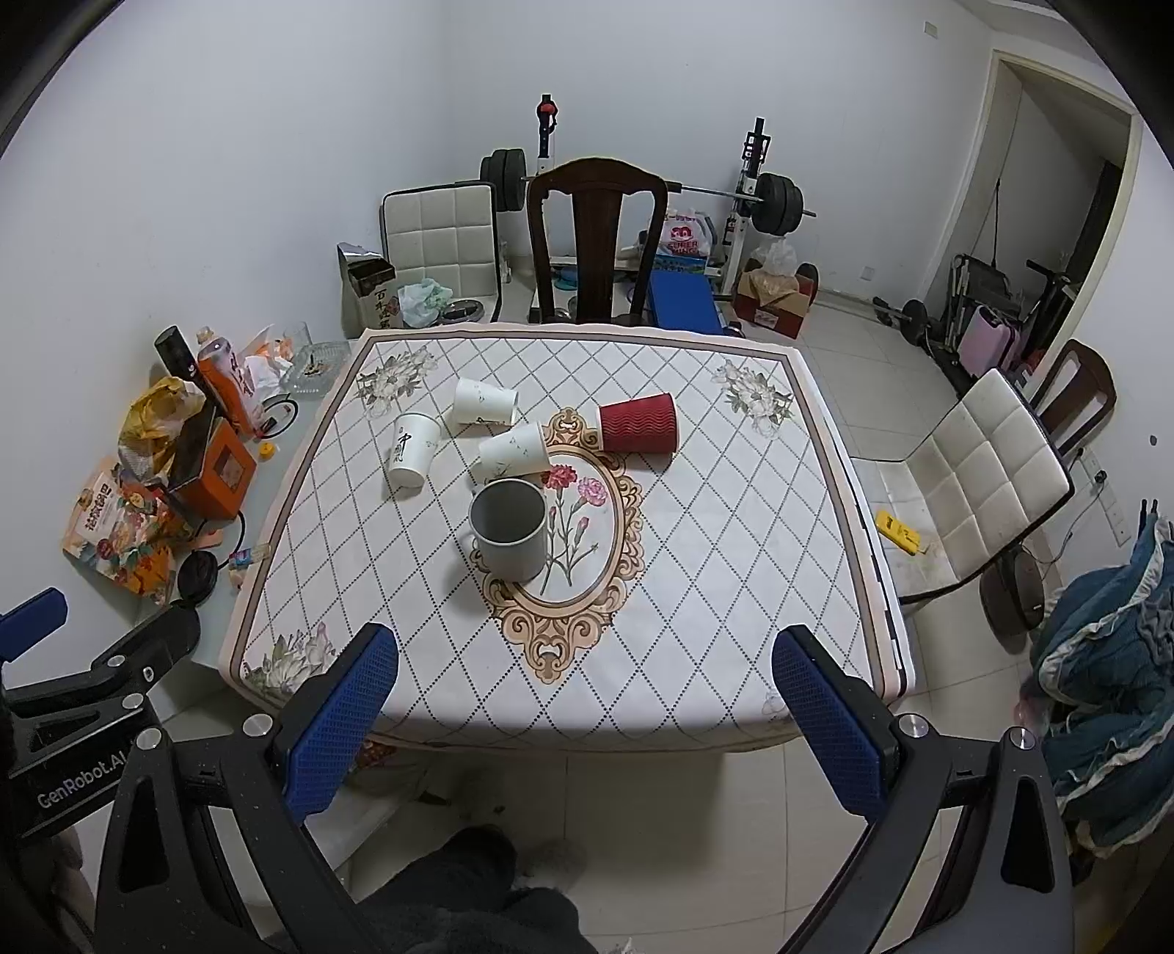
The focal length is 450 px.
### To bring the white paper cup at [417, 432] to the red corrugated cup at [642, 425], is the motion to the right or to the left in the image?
right

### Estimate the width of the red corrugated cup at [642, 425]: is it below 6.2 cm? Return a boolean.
false

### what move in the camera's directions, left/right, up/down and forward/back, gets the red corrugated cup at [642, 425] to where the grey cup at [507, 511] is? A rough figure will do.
left 16 cm; down 11 cm; back 9 cm

